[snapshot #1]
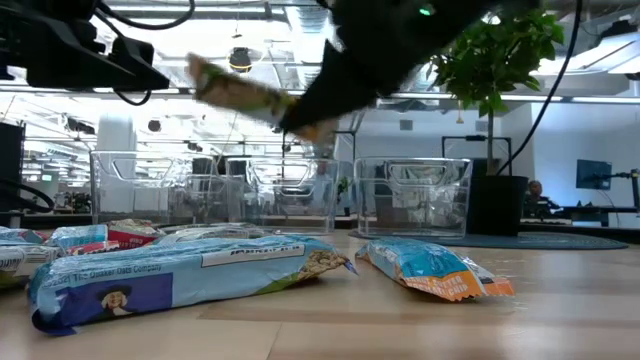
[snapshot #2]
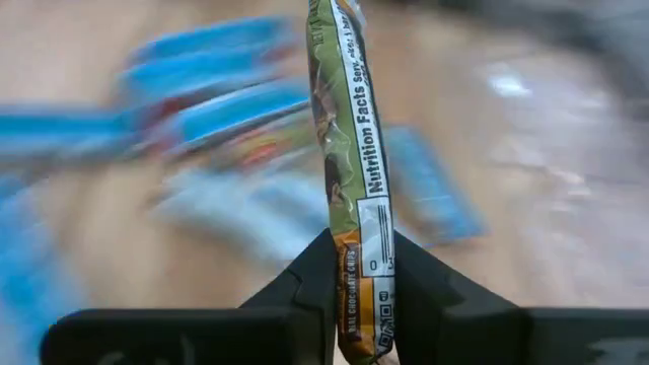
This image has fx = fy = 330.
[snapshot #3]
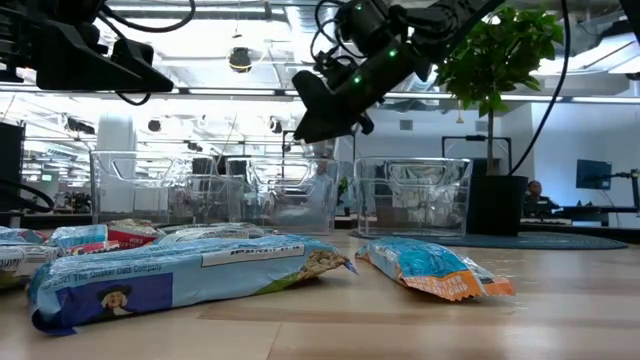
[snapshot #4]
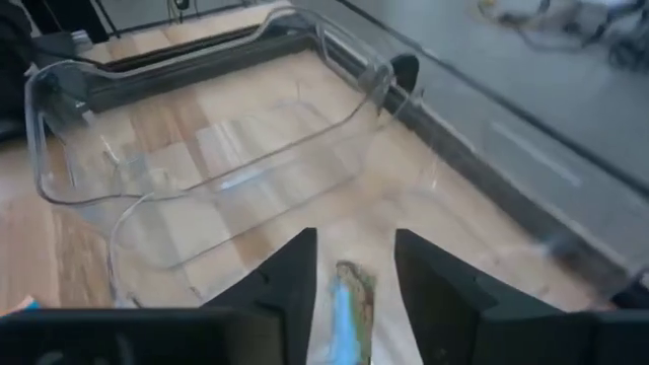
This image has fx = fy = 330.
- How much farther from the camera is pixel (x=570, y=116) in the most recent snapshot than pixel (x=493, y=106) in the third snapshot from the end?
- 1.684 m
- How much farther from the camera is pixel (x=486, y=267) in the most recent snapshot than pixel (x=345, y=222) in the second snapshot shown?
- 0.188 m
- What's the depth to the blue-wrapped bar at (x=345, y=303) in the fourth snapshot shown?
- 0.230 m
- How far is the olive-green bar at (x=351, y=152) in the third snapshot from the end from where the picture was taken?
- 0.084 m
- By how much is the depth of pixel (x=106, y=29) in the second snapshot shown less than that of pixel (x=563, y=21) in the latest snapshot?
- 2.372 m
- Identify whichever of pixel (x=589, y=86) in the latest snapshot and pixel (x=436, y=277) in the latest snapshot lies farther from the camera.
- pixel (x=589, y=86) in the latest snapshot
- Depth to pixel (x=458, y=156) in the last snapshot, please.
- 0.340 m
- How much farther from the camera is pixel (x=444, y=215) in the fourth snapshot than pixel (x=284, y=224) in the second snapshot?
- 0.081 m
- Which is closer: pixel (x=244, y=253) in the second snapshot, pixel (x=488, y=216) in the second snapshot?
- pixel (x=244, y=253) in the second snapshot
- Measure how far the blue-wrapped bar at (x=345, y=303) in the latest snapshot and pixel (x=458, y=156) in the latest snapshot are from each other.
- 0.200 m
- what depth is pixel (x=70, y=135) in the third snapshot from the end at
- 0.213 m
